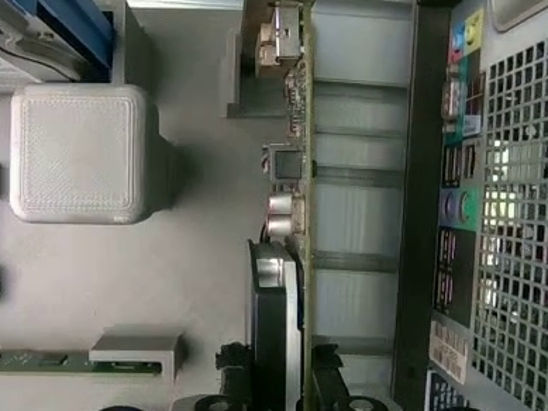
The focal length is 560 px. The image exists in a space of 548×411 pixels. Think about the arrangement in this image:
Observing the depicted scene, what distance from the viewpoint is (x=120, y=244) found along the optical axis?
25.0 centimetres

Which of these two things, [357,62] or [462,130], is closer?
[462,130]

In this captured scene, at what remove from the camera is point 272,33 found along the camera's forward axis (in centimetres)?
15.2

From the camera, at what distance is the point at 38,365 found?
0.757ft

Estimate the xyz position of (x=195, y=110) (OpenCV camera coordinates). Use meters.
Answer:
(-0.036, -0.043, 0.250)

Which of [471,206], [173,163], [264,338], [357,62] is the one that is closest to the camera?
[264,338]

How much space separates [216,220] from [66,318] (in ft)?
0.269

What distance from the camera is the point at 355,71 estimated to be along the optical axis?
261 millimetres

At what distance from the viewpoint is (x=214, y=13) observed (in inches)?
9.84

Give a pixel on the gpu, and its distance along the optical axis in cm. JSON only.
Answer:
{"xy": [288, 207], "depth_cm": 15.9}

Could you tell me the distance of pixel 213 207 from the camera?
252mm

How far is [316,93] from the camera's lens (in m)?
0.261

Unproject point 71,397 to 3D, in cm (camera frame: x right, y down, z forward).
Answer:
(-9.3, 8.8, 25.0)

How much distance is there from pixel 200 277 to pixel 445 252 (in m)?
0.108

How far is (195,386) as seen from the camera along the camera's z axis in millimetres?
254

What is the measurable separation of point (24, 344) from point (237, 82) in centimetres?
15.3

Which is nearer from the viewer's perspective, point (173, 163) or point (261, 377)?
point (261, 377)

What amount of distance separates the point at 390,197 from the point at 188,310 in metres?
0.108
